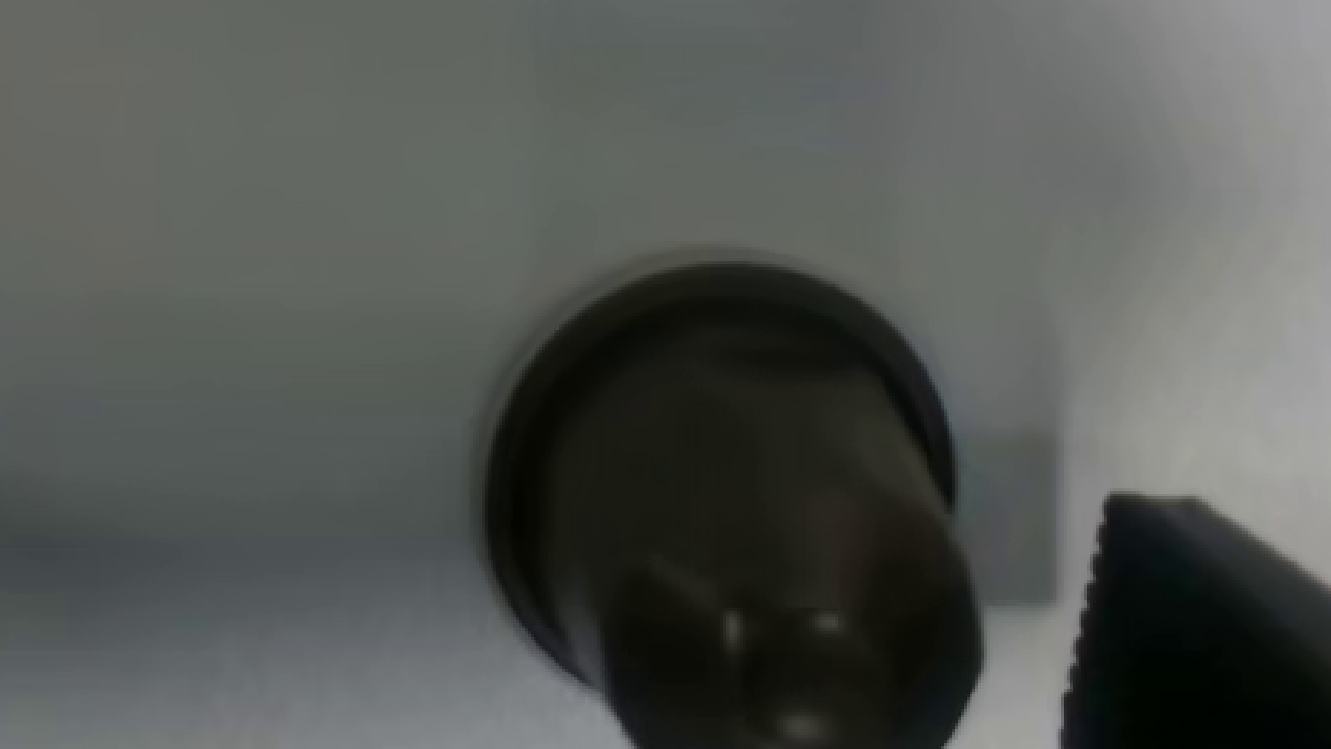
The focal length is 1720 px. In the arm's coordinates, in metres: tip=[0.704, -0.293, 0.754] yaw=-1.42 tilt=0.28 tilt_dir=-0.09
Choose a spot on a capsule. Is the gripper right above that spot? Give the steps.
Capsule: pixel (738, 543)
Where the gripper would land: (519, 608)
Gap right in the picture ≈ 0.010 m
Gap up in the picture ≈ 0.013 m
Picture right, in the arm's axes = (cos(yaw), sin(yaw)) = (cos(-1.42), sin(-1.42)) = (0.150, -0.989)
Picture up, in the arm's axes = (-sin(yaw), cos(yaw)) = (0.989, 0.150)
Move = gap right × picture right + gap up × picture up = 0.010 × (0.150, -0.989) + 0.013 × (0.989, 0.150) = (0.014, -0.008) m
New position = tip + move = (0.704, -0.293) + (0.014, -0.008) = (0.718, -0.301) m
Length of the move = √(0.014² + (-0.008)²) = 0.016 m
Lined up (within 0.02 m)? 0.016 < 0.02, so yes
